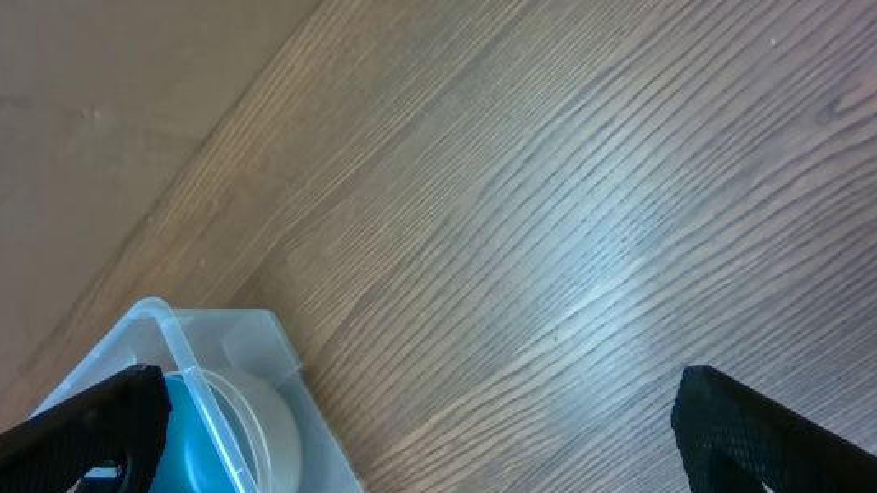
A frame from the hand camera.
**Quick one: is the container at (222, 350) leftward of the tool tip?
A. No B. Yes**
B

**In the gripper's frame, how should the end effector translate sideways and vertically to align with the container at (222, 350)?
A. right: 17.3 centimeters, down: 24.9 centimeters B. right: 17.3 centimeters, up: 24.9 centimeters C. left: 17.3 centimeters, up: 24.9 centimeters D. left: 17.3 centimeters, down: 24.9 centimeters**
D

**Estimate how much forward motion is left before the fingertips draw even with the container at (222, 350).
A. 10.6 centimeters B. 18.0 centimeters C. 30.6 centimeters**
C

